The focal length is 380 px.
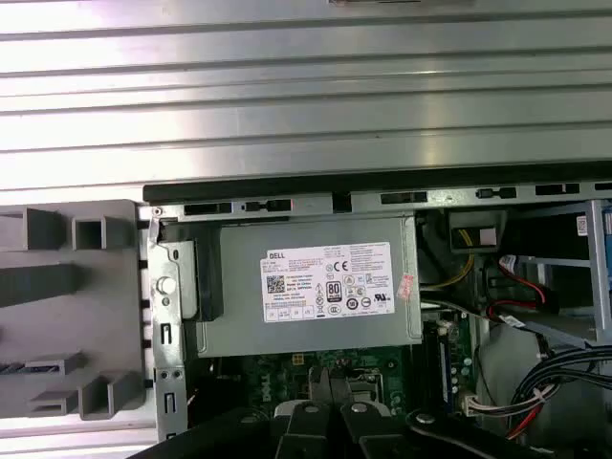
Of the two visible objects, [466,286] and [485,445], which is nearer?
[485,445]

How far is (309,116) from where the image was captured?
385 mm

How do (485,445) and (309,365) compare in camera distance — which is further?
(309,365)

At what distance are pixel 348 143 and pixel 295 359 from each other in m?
0.217

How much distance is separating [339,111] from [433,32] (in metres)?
0.129

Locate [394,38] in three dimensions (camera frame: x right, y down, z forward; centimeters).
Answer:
(9.3, -20.3, 38.9)

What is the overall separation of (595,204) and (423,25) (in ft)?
0.865

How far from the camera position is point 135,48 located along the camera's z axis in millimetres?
384

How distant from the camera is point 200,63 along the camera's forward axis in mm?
385

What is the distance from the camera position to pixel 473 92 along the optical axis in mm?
388

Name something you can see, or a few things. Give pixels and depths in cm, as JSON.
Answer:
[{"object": "thin bluish strip", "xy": [37, 369], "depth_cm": 34.5}]

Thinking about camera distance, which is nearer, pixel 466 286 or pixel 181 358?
pixel 181 358

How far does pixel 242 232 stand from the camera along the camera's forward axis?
0.224 m

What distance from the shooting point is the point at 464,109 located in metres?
0.387

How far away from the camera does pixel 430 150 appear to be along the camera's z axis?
0.386 m

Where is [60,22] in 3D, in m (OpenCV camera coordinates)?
(-0.250, -0.218, 0.384)

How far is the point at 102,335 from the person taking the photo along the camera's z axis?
1.212ft

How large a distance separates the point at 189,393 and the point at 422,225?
0.873 ft
